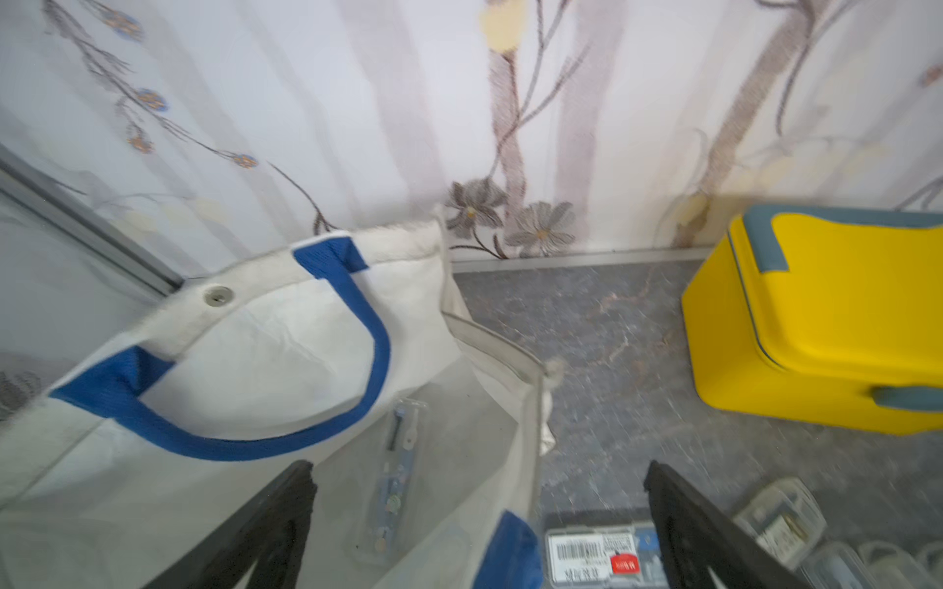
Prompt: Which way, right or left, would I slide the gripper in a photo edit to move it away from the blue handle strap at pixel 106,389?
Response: Right

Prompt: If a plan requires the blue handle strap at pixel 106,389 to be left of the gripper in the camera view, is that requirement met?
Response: Yes

